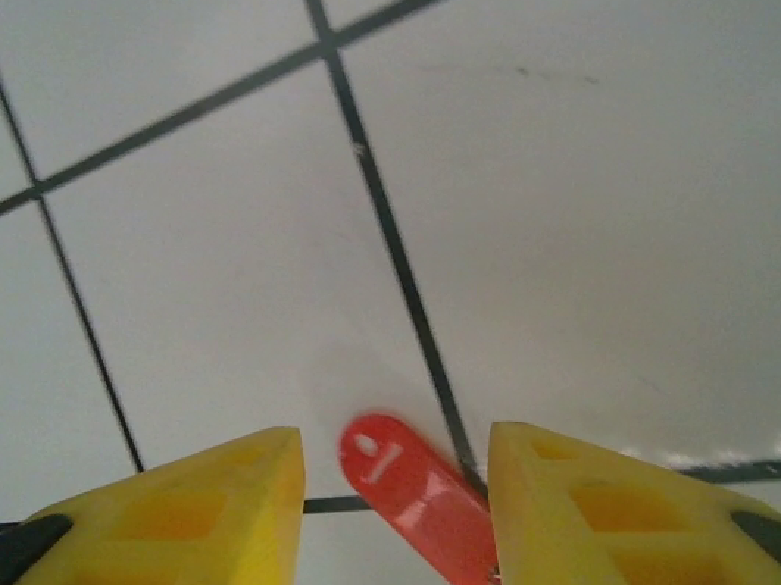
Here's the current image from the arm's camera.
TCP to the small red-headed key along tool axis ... 2.5 centimetres
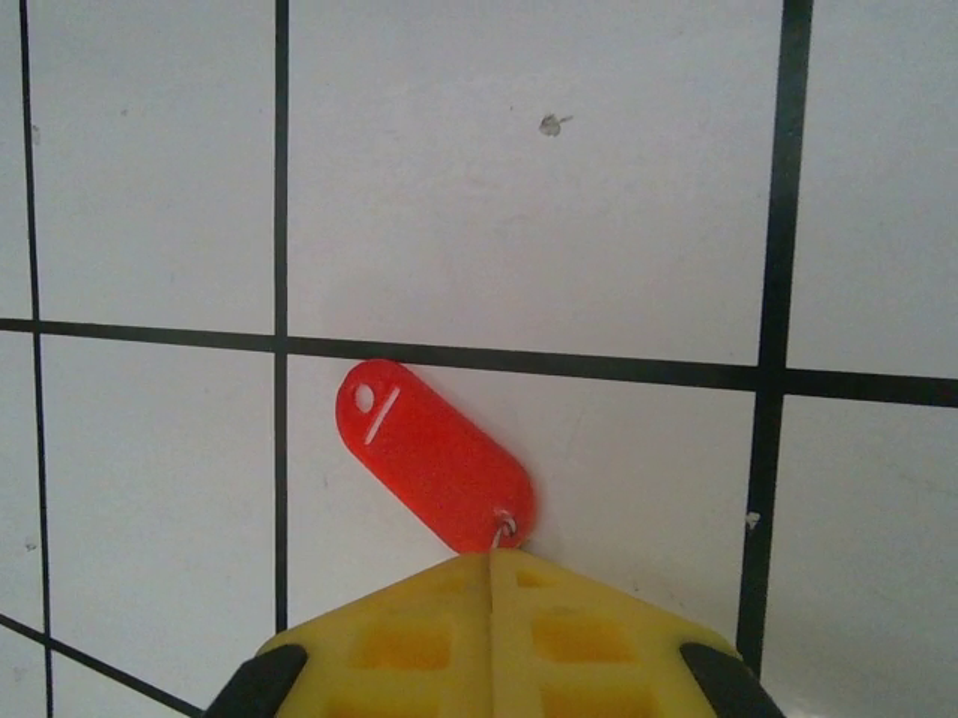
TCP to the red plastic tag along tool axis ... 2.3 centimetres
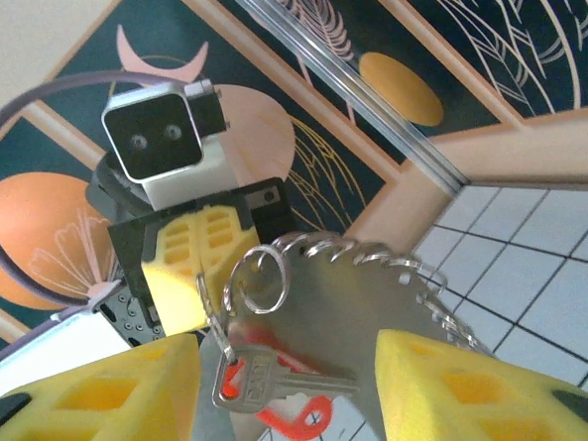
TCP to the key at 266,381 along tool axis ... 2.0 centimetres
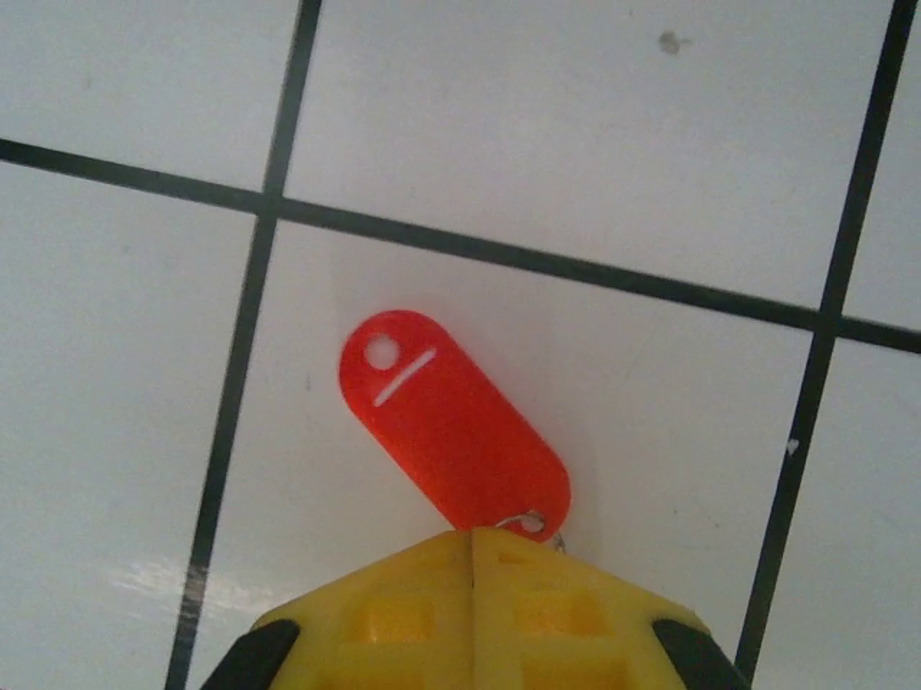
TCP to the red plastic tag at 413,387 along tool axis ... 1.7 centimetres
